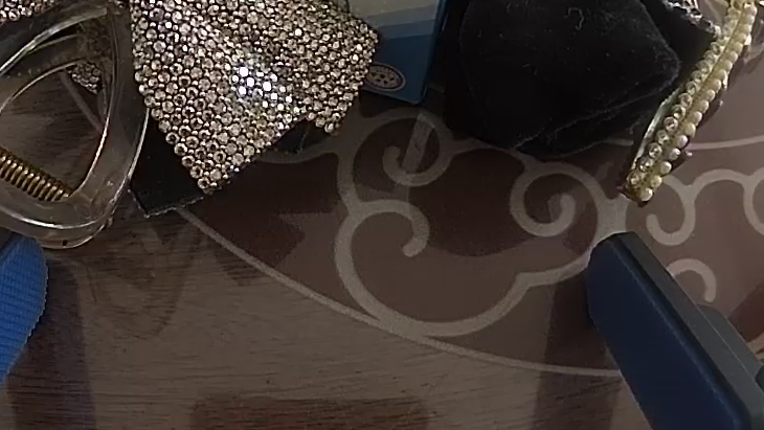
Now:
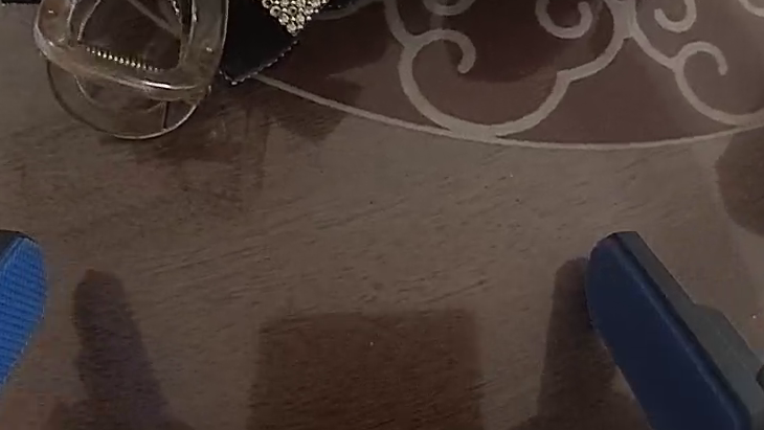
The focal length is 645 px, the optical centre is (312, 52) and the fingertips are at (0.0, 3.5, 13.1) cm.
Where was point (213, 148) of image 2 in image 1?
[126, 273]
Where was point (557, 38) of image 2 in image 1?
[527, 233]
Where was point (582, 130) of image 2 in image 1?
[531, 345]
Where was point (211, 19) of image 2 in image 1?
[123, 149]
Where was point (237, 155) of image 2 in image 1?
[143, 290]
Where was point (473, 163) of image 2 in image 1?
[395, 362]
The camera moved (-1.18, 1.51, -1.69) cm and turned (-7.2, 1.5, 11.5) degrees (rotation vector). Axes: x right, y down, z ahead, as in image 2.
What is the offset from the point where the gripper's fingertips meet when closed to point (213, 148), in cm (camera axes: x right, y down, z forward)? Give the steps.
In image 1: (126, 273)
Lens distortion: too large to triangulate
Depth: about 13.4 cm
Right of the camera = (x - centre x) * depth / focal length = (213 - 312) * 13.4 / 645 = -2.1 cm
Down from the camera = (y - centre y) * depth / focal length = (148 - 52) * 13.4 / 645 = 2.0 cm
From the fingertips = (right, down, depth) - fingertips = (-2.1, 2.0, 13.4) - (0.0, 3.5, 13.1) = (-2.1, -1.5, 0.3) cm
Between the fingers? maybe
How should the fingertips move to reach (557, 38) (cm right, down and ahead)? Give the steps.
In image 1: (527, 233)
Lens distortion: too large to triangulate
Depth: about 14.0 cm
Right of the camera: about 5.6 cm
Down from the camera: about -0.3 cm
From the fingertips = (right, down, depth) - fingertips = (5.6, -0.3, 14.0) - (0.0, 3.5, 13.1) = (5.6, -3.8, 0.9) cm
Between the fingers? no
